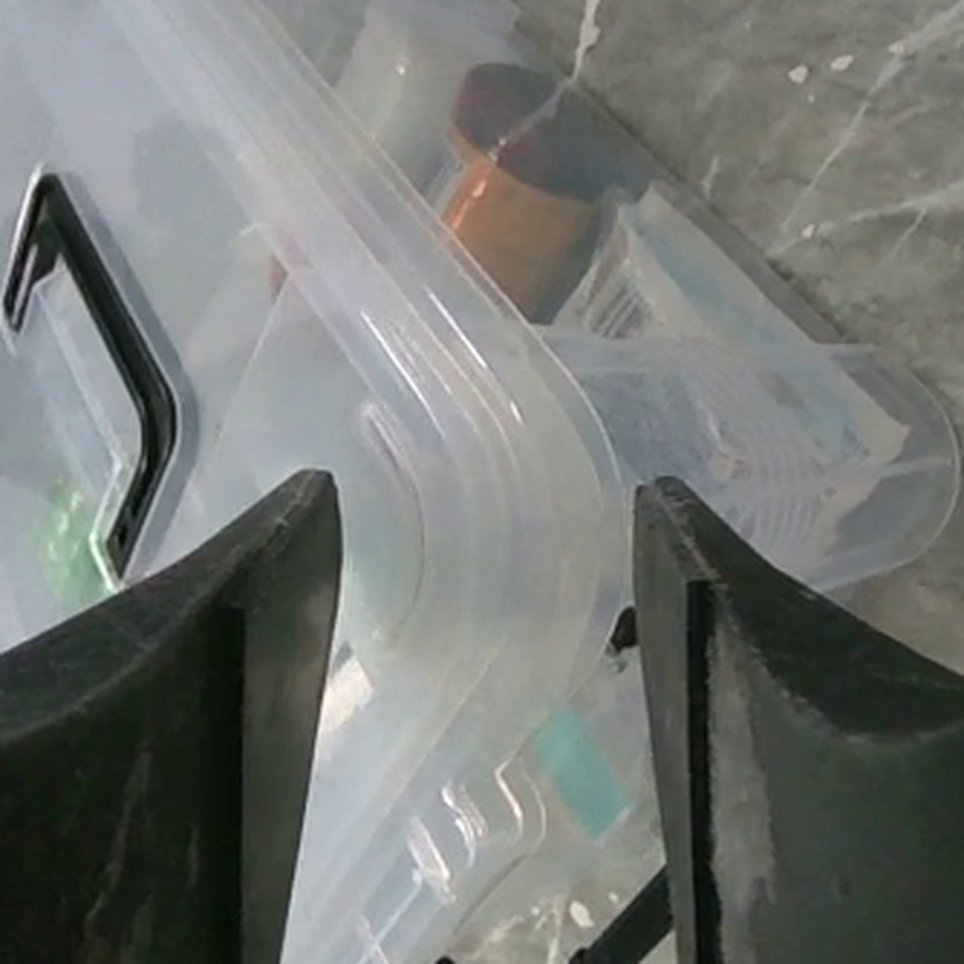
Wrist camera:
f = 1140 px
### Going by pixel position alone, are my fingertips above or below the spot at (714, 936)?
The fingertips appear above the spot at (714, 936) in the image.

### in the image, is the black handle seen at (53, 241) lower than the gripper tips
No.

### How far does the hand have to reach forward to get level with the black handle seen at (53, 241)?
Still 7.7 centimeters.

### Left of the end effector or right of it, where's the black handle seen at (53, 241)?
Looks like left.

